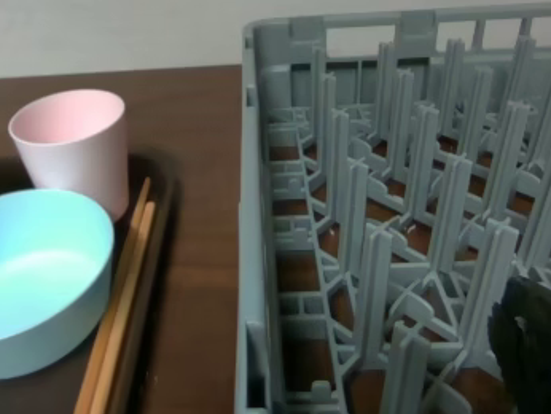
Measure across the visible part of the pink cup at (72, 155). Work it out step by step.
Real size: about 6.7 cm
Edge pixels: (20, 157), (125, 154)
Apparent size = sqrt((125 - 20)^2 + (157 - 154)^2) = 105 px
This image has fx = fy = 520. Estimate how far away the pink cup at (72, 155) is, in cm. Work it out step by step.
Depth = focal length * real size / apparent size = 520 * 6.7 / 105 = 33.2 cm
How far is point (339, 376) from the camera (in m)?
0.249
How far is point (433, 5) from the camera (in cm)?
58.3
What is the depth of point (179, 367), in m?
0.273
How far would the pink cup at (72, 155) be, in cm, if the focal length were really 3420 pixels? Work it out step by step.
Depth = focal length * real size / apparent size = 3420 * 6.7 / 105 = 218.2 cm
